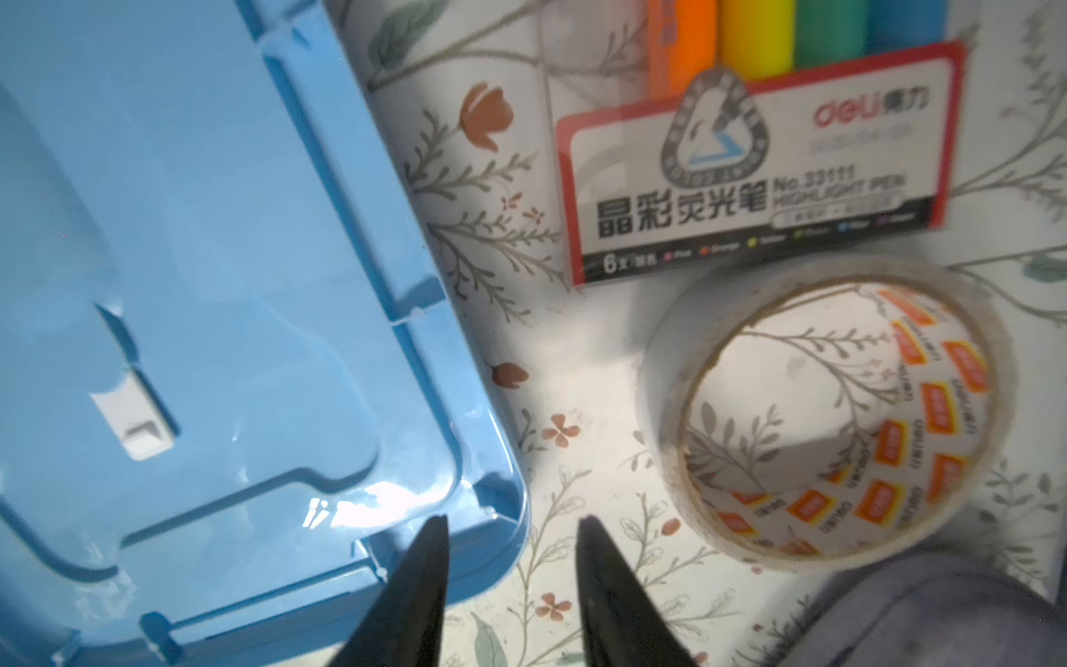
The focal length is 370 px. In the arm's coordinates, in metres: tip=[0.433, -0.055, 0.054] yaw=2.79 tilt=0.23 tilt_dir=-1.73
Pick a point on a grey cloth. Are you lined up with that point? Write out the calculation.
Grey cloth: pixel (935, 612)
Where the gripper would land: (514, 458)
Offset right in the picture: about 0.128 m
Offset up in the picture: about -0.034 m
Picture right, in the arm's axes = (cos(yaw), sin(yaw)) = (cos(2.79), sin(2.79)) = (-0.939, 0.344)
Picture up, in the arm's axes = (-sin(yaw), cos(yaw)) = (-0.344, -0.939)
Move = offset right * picture right + offset up * picture up = 0.128 * (-0.939, 0.344) + (-0.034) * (-0.344, -0.939) = (-0.108, 0.076) m
Target = tip + move = (0.433, -0.055) + (-0.108, 0.076) = (0.325, 0.021) m
Length of the move = sqrt((-0.108)^2 + 0.076^2) = 0.132 m
Lined up (within 0.02 m)? 0.132 >= 0.02, so no
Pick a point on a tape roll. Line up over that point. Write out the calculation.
Tape roll: pixel (828, 381)
Where the gripper would land: (514, 458)
Offset right in the picture: about 0.102 m
Offset up in the picture: about 0.026 m
Picture right, in the arm's axes = (cos(yaw), sin(yaw)) = (cos(2.79), sin(2.79)) = (-0.939, 0.344)
Picture up, in the arm's axes = (-sin(yaw), cos(yaw)) = (-0.344, -0.939)
Move = offset right * picture right + offset up * picture up = 0.102 * (-0.939, 0.344) + 0.026 * (-0.344, -0.939) = (-0.105, 0.011) m
Target = tip + move = (0.433, -0.055) + (-0.105, 0.011) = (0.328, -0.044) m
Length of the move = sqrt((-0.105)^2 + 0.011^2) = 0.106 m
Lined up already (within 0.02 m)? 0.106 >= 0.02, so no
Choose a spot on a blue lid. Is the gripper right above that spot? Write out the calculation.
Blue lid: pixel (246, 406)
Where the gripper would land: (514, 458)
Offset right in the picture: about -0.092 m
Offset up in the picture: about 0.015 m
Picture right, in the arm's axes = (cos(yaw), sin(yaw)) = (cos(2.79), sin(2.79)) = (-0.939, 0.344)
Picture up, in the arm's axes = (-sin(yaw), cos(yaw)) = (-0.344, -0.939)
Move = offset right * picture right + offset up * picture up = -0.092 * (-0.939, 0.344) + 0.015 * (-0.344, -0.939) = (0.081, -0.046) m
Target = tip + move = (0.433, -0.055) + (0.081, -0.046) = (0.514, -0.101) m
Length of the move = sqrt(0.081^2 + (-0.046)^2) = 0.093 m
Lined up (within 0.02 m)? 0.093 >= 0.02, so no
